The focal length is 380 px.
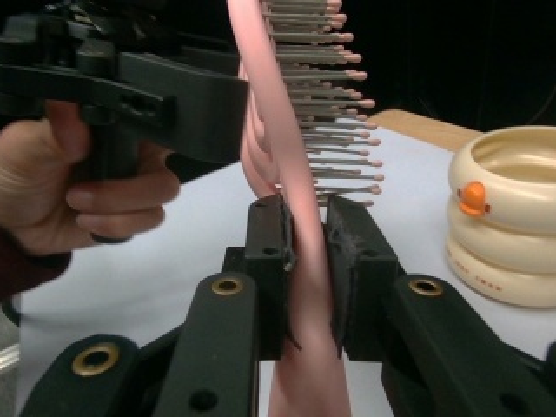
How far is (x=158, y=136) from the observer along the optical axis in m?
0.155

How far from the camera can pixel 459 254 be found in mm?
285

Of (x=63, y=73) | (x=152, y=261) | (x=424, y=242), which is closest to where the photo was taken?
(x=63, y=73)

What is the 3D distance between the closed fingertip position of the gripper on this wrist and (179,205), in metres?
0.395

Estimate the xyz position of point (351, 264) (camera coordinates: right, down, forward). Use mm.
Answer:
(15, 12, 78)

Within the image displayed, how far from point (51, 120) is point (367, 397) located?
9.28 inches

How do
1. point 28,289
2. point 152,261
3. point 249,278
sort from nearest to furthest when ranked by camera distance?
1. point 249,278
2. point 28,289
3. point 152,261

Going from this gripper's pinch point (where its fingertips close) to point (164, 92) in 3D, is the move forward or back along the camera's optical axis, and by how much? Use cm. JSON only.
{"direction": "forward", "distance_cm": 3.6}

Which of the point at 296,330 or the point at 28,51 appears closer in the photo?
the point at 296,330

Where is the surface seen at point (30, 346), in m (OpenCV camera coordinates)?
(-0.222, 0.124, 0.328)

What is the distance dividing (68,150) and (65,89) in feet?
0.110

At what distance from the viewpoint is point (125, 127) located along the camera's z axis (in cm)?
15.7

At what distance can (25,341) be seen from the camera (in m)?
0.335

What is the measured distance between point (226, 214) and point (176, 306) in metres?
0.139

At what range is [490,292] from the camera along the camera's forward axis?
0.270 meters

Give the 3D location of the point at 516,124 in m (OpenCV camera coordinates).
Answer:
(0.866, -0.306, 1.390)

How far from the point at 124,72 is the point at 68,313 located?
0.292 m

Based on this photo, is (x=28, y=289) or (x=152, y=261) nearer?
(x=28, y=289)

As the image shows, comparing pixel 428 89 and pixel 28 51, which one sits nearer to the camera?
pixel 28 51

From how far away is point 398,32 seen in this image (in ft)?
4.362

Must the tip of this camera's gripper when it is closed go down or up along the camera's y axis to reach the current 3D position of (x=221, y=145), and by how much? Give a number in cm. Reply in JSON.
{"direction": "up", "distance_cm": 3.5}

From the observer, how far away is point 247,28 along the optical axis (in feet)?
0.288

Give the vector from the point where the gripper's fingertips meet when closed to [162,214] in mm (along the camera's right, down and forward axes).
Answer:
(-70, -5, 96)

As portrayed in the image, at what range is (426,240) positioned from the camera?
0.345m

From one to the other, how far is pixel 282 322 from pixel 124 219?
140 millimetres

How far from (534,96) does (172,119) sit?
152.7 cm

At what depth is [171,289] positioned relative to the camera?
356mm
